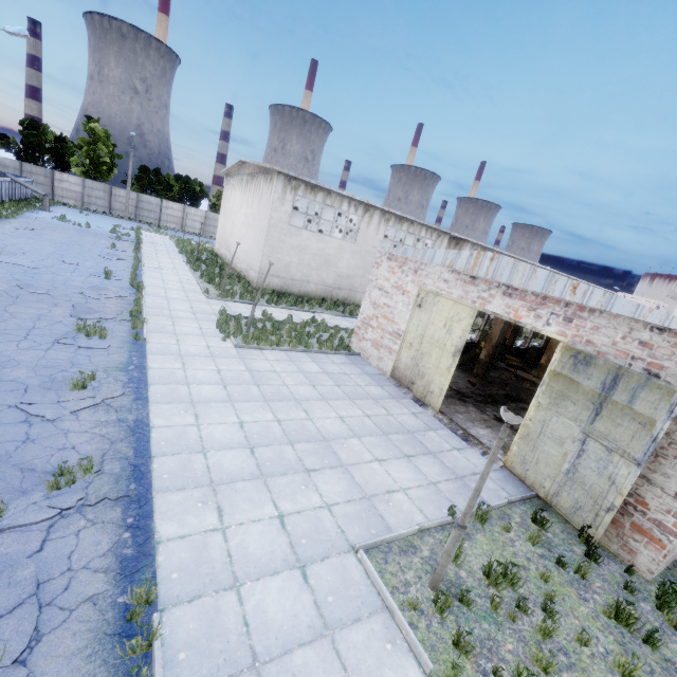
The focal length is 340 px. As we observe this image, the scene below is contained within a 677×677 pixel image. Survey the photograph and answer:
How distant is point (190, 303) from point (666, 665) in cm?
1865

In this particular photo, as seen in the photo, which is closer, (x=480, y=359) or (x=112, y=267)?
(x=480, y=359)

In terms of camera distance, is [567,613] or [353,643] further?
[567,613]

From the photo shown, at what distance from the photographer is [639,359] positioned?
24.6 feet

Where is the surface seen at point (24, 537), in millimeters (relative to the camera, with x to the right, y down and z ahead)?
(-4322, 2747, 4664)

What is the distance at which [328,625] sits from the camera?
4.63 m

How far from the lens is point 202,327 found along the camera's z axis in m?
14.3

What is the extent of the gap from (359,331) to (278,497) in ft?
35.4

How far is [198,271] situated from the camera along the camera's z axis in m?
25.1

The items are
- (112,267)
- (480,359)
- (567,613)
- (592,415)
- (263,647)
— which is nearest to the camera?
(263,647)

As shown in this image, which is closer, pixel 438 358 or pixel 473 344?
pixel 438 358

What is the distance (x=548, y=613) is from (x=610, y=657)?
914mm

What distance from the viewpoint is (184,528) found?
5426 millimetres

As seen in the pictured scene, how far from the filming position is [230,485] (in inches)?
257

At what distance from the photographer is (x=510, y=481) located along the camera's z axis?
9.25 m

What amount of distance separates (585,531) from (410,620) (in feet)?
17.2

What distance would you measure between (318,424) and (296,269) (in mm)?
17134

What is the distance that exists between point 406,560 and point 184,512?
3.93m

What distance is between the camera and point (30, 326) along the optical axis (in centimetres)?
1040

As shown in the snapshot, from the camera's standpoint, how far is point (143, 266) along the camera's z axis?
2192 centimetres

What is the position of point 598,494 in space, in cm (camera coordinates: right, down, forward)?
(579, 348, 755)

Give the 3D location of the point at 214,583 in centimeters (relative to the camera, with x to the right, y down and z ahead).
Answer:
(-175, 344, 475)

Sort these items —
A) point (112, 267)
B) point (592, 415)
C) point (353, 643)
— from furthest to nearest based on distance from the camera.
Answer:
point (112, 267) > point (592, 415) > point (353, 643)
